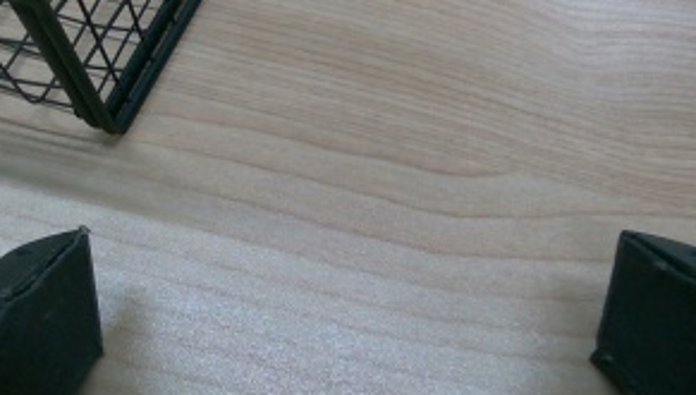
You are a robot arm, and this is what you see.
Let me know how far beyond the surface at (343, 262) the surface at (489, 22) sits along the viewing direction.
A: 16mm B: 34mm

B: 34mm

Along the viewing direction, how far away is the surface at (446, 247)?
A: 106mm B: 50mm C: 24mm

A: 106mm

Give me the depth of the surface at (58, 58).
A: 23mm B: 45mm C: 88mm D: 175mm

C: 88mm

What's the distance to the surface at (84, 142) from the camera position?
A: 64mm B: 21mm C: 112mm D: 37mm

C: 112mm

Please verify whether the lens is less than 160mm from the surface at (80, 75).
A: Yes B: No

A: Yes

